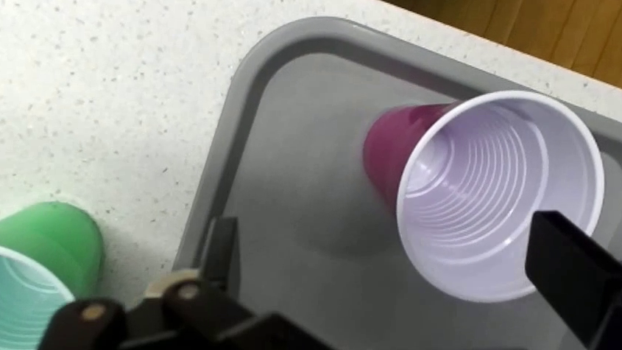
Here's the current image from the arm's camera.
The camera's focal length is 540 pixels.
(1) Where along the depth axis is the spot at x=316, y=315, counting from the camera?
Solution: 36.4 cm
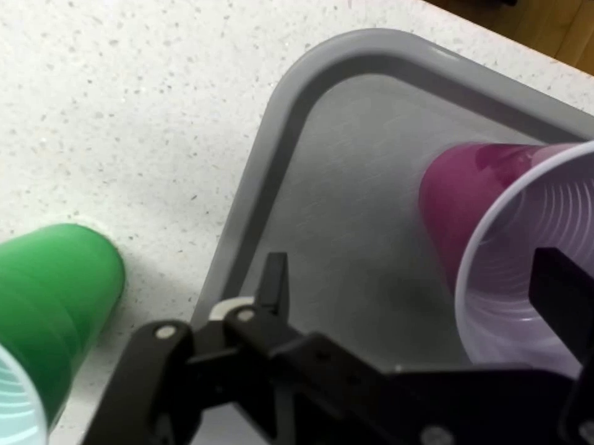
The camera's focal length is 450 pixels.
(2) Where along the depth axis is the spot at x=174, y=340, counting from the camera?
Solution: 10.5 cm
